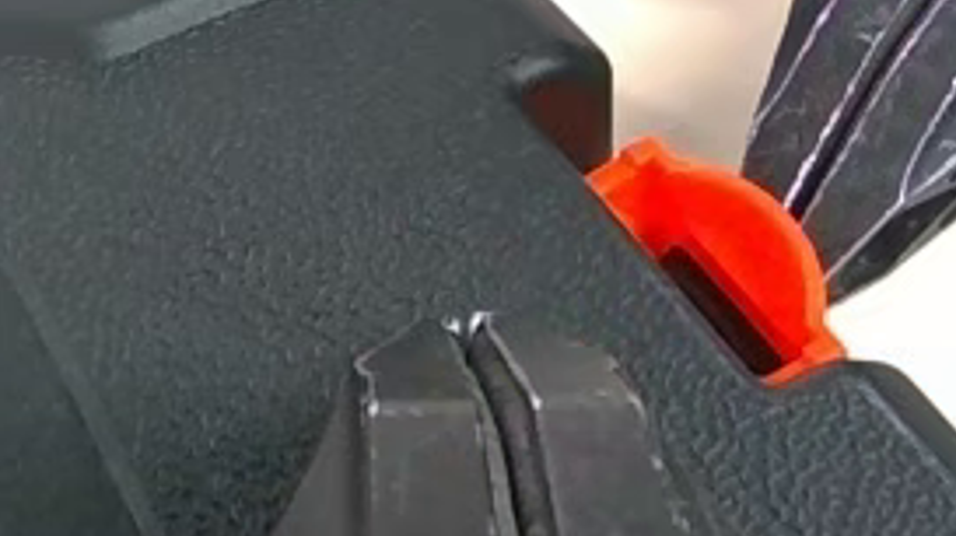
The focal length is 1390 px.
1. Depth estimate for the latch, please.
In this image, the depth of the latch is roughly 5 inches.
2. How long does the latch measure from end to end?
The maximum extent of the latch is roughly 1 inch.
